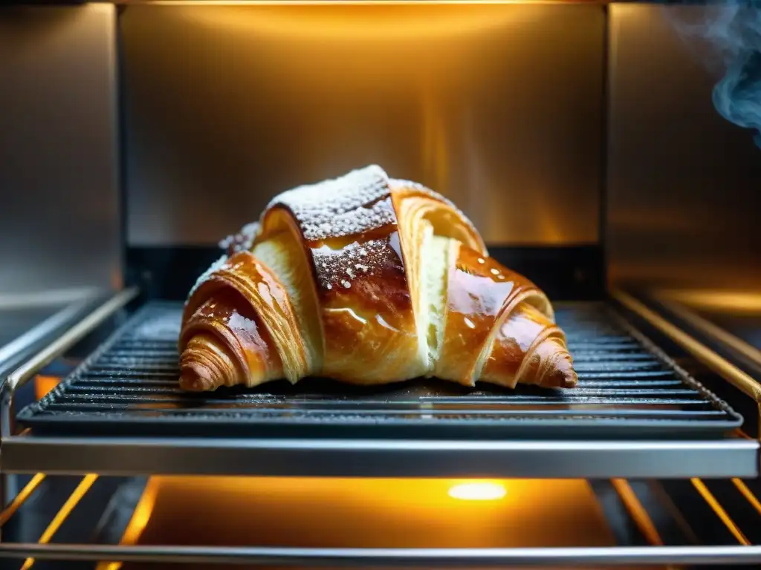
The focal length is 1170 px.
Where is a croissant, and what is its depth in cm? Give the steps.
Pixel: (368, 295)
Endpoints: (191, 289), (550, 305)
Apparent span = sqrt((550 - 191)^2 + (305 - 289)^2) = 359 px
Real span: about 13.3 cm
Distance from the camera = focal length * real span / apparent span = 1170 * 13.3 / 359 = 43.3 cm
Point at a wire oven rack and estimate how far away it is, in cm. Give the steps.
Pixel: (397, 409)
Endpoints: (34, 404), (737, 419)
Apparent span = sqrt((737 - 34)^2 + (419 - 404)^2) = 703 px
Real span: about 24.8 cm
Distance from the camera = focal length * real span / apparent span = 1170 * 24.8 / 703 = 41.3 cm
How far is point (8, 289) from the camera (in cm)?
52.8
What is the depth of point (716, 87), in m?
0.500
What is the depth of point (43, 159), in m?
0.539
